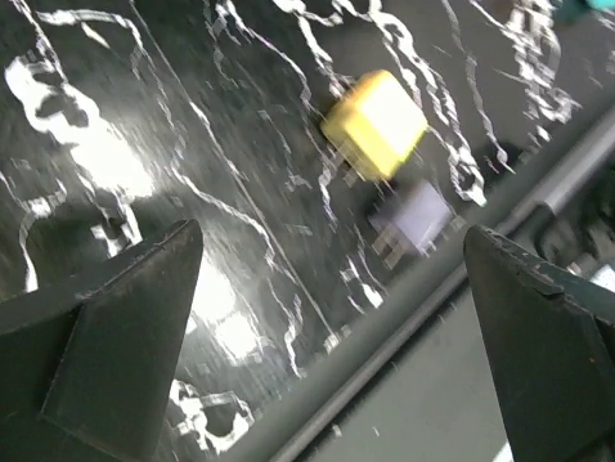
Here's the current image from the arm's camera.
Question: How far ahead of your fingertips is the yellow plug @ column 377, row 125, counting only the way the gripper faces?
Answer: About 111 mm

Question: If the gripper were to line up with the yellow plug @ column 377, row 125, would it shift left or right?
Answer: Right

